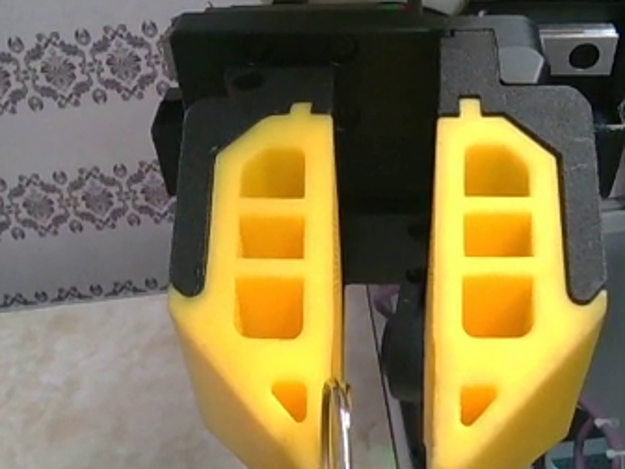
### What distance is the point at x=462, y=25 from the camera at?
13.7 cm

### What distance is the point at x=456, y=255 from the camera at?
11.2 cm

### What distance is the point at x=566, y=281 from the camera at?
10.8 cm

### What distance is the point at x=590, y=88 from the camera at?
15.1 cm

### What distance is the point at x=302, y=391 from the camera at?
10.6 cm

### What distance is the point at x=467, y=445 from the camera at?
9.9 cm

